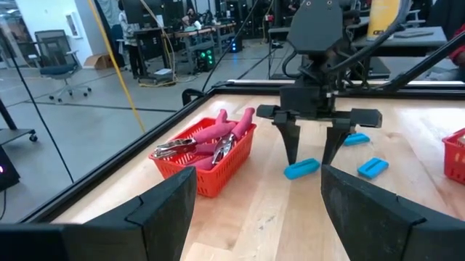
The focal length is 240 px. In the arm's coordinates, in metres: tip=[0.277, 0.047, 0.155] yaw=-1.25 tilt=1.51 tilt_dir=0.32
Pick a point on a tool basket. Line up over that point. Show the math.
Tool basket: pixel (212, 178)
Going straight down, the gripper lands: below the image
Error right in the image ≈ -0.048 m
Error up in the image ≈ 0.167 m
Image right, in the arm's axes = (cos(yaw), sin(yaw)) = (cos(-1.25), sin(-1.25)) = (0.315, -0.949)
Image up, in the arm's axes = (-sin(yaw), cos(yaw)) = (0.949, 0.315)
Move = error right · image right + error up · image up = -0.048 · (0.315, -0.949) + 0.167 · (0.949, 0.315) = (0.143, 0.098) m
New position = tip + move = (0.277, 0.047) + (0.143, 0.098) = (0.420, 0.145) m
Length of the move = √(0.143² + 0.098²) = 0.173 m
Lined up before moving (within 0.02 m)? 0.173 ≥ 0.02, so no
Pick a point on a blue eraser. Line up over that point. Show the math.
Blue eraser: pixel (306, 167)
Going straight down, the gripper lands: below the image
Error right in the image ≈ 0.090 m
Error up in the image ≈ 0.219 m
Image right, in the arm's axes = (cos(yaw), sin(yaw)) = (cos(-1.25), sin(-1.25)) = (0.315, -0.949)
Image up, in the arm's axes = (-sin(yaw), cos(yaw)) = (0.949, 0.315)
Move = error right · image right + error up · image up = 0.090 · (0.315, -0.949) + 0.219 · (0.949, 0.315) = (0.236, -0.016) m
New position = tip + move = (0.277, 0.047) + (0.236, -0.016) = (0.513, 0.031) m
Length of the move = √(0.236² + (-0.016)²) = 0.237 m
Lined up before moving (within 0.02 m)? 0.237 ≥ 0.02, so no
